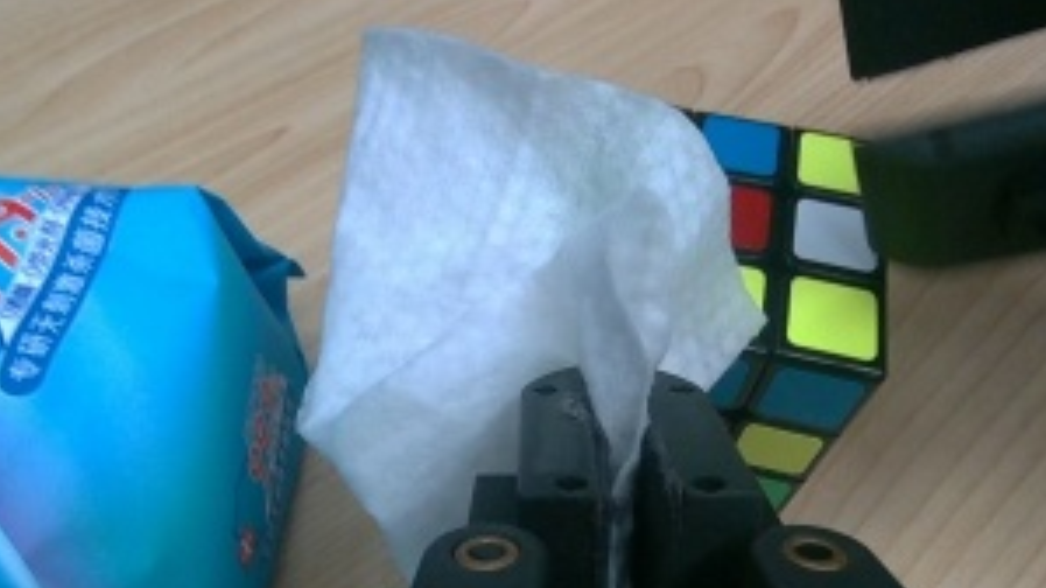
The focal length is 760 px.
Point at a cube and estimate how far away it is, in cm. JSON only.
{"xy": [813, 285], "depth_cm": 12.6}
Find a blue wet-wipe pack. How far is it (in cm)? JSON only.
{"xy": [8, 449], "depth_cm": 9.8}
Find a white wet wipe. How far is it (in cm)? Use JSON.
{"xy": [495, 253], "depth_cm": 9.4}
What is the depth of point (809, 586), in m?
0.064
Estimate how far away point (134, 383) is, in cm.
10.8
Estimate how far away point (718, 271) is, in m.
0.100
